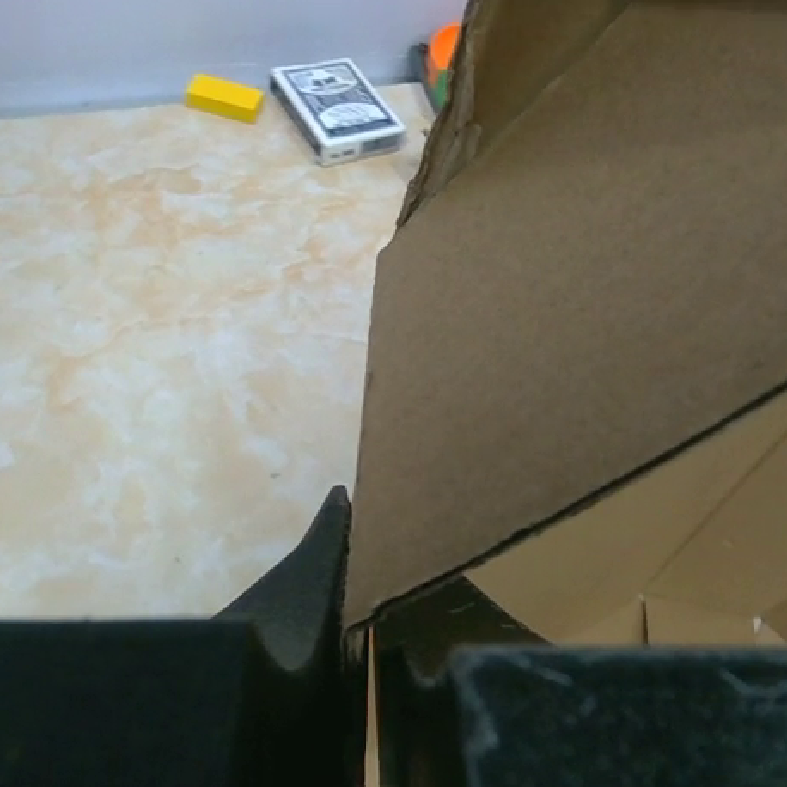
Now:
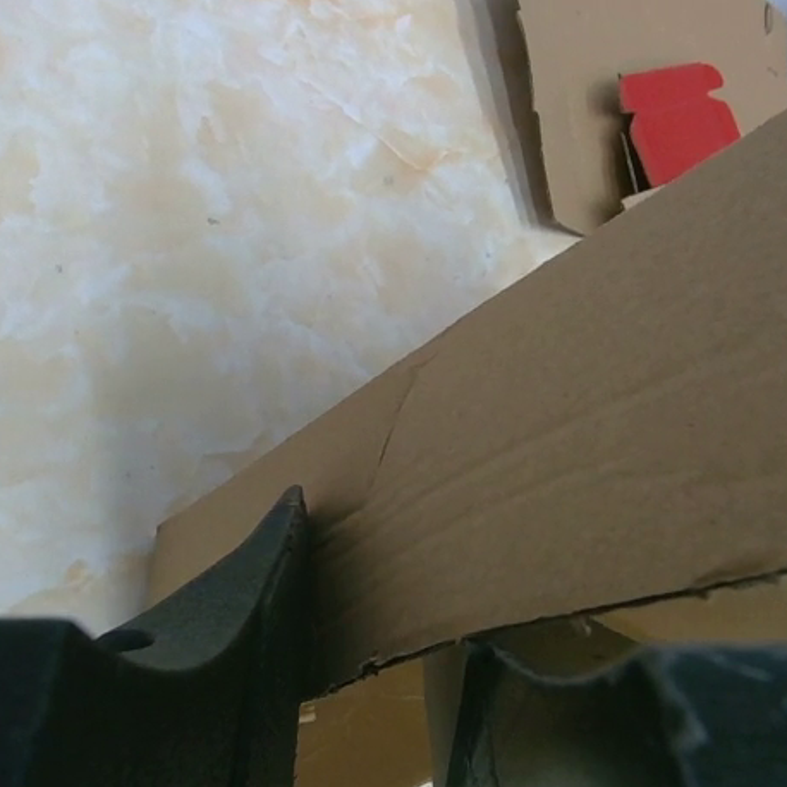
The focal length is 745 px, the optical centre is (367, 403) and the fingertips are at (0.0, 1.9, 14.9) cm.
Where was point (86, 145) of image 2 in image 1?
[171, 463]
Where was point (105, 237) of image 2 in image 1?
[201, 523]
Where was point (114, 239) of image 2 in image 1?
[207, 522]
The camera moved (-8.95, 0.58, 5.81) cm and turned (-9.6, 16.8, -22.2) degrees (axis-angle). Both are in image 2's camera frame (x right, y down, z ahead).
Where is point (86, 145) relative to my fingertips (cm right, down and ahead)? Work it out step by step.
Match in image 1: (171, 463)
Lens distortion: small
Without the rotation = (171, 463) rotated by (9.6, -16.8, 22.2) degrees = (-72, 203)
Disparity in x = -72 − 86 = -158 px
Pixels from centre = -72 − 367 = -439 px
Depth = (focal length × move right − pixels from centre × move ahead) ÷ disparity = (745 × (-8.95) − (-439) × 5.81) ÷ (-158) = (-6667.75 − (-2550.59)) ÷ (-158) = -4117.16 ÷ (-158) = 26.1 cm
Right of the camera = (x − centre x) × depth ÷ focal length = (86 − 367) × 26.1 ÷ 745 = -9.8 cm
Down from the camera = (y − centre y) × depth ÷ focal length = (145 − 403) × 26.1 ÷ 745 = -9.0 cm
Offset = (right, down, depth) − fingertips = (-9.8, -9.0, 26.1) − (0.0, 1.9, 14.9) = (-9.8, -10.9, 11.2) cm
Between the fingers? no
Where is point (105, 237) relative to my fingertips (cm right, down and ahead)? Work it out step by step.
Match in image 1: (201, 523)
Lens distortion: small
Without the rotation = (201, 523) rotated by (9.6, -16.8, 22.2) degrees = (-59, 281)
Disparity in x = -59 − 105 = -164 px
Pixels from centre = -59 − 367 = -426 px
Depth = (focal length × move right − pixels from centre × move ahead) ÷ disparity = (745 × (-8.95) − (-426) × 5.81) ÷ (-164) = (-6667.75 − (-2475.06)) ÷ (-164) = -4192.69 ÷ (-164) = 25.6 cm
Right of the camera = (x − centre x) × depth ÷ focal length = (105 − 367) × 25.6 ÷ 745 = -9.0 cm
Down from the camera = (y − centre y) × depth ÷ focal length = (237 − 403) × 25.6 ÷ 745 = -5.7 cm
Offset = (right, down, depth) − fingertips = (-9.0, -5.7, 25.6) − (0.0, 1.9, 14.9) = (-9.0, -7.6, 10.7) cm
Between the fingers? no
